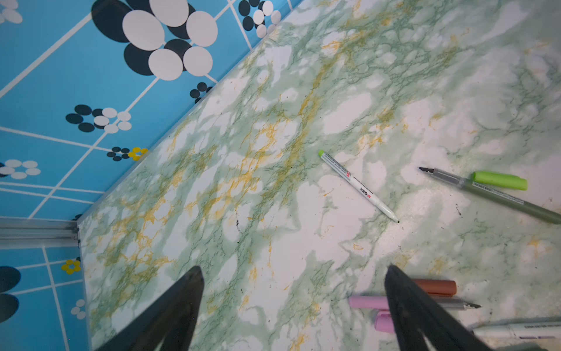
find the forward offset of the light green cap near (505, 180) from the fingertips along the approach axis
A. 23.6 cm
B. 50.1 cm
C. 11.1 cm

C.

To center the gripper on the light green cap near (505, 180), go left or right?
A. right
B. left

A.

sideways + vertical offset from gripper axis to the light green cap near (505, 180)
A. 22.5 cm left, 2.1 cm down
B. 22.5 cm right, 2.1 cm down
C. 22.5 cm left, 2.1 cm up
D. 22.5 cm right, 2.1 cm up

B.

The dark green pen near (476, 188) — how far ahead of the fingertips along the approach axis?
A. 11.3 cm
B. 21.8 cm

A.

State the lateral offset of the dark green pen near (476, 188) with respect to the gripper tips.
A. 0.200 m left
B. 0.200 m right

B.

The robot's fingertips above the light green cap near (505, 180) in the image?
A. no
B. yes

A.

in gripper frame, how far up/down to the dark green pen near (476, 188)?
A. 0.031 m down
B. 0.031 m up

A.

